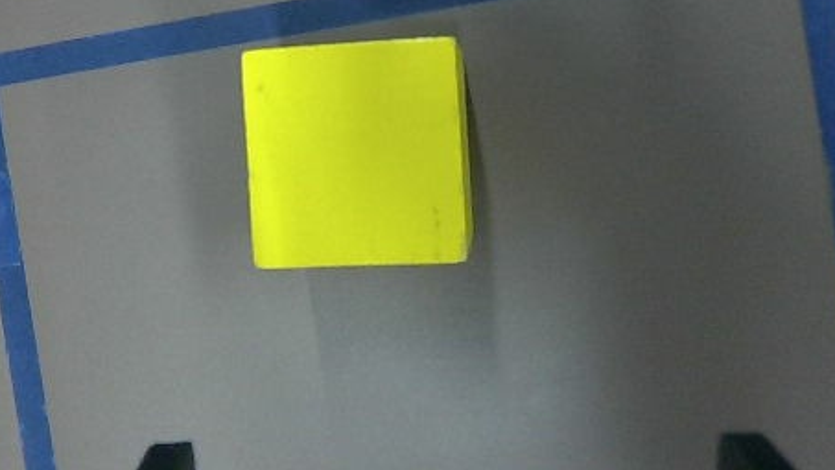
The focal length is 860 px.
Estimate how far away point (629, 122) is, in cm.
24.5
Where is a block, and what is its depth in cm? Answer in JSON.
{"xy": [356, 142], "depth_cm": 20.3}
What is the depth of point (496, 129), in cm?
25.1
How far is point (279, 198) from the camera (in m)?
0.21
